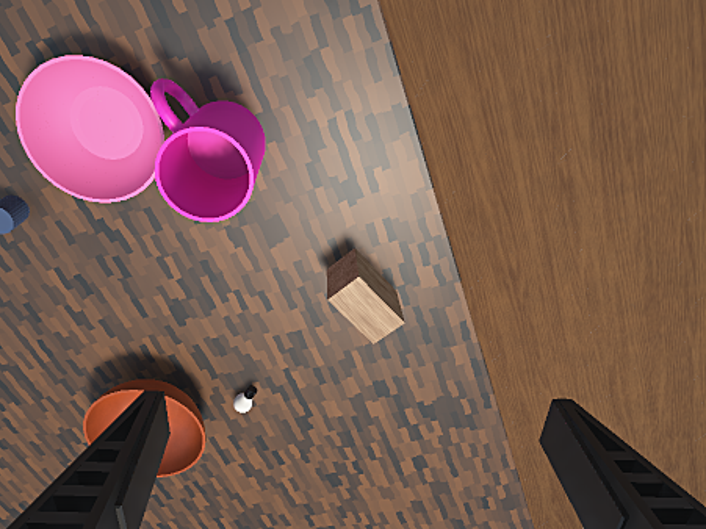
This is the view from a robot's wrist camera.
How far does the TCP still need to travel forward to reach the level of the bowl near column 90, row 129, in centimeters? approx. 35.4 cm
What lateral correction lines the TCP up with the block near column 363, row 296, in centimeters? right 3.8 cm
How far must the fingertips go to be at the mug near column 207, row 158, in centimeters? approx. 37.0 cm
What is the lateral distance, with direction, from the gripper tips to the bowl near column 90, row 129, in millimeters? left 211 mm
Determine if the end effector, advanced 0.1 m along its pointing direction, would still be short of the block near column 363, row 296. yes
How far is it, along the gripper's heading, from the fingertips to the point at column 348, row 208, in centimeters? approx. 35.5 cm
